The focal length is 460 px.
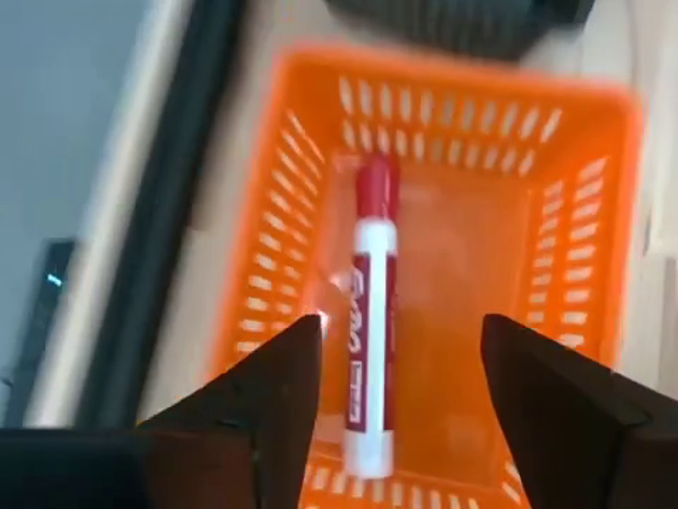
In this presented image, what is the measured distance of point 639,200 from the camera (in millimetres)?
181

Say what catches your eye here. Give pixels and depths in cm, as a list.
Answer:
- orange basket (574, 212): 15.1 cm
- marker (372, 296): 16.8 cm

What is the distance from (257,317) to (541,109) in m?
0.114

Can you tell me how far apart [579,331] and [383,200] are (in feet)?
0.272

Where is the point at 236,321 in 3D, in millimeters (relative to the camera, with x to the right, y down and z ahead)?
(-31, 20, 141)

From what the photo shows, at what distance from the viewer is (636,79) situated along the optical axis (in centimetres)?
18.8

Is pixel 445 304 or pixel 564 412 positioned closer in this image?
pixel 564 412

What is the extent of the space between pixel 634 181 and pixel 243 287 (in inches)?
4.71

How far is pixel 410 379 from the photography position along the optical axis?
0.180 m

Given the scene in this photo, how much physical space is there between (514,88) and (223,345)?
11.7 centimetres

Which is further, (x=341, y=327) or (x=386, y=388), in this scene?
(x=341, y=327)

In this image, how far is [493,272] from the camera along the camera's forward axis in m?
0.182

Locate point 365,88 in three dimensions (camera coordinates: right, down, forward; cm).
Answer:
(0.9, -5.6, 15.4)

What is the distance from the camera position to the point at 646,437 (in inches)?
2.10

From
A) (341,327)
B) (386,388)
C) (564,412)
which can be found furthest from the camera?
(341,327)

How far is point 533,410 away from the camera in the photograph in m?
0.080

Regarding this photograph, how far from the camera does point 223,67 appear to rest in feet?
0.660

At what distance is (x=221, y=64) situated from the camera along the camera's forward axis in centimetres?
20.0
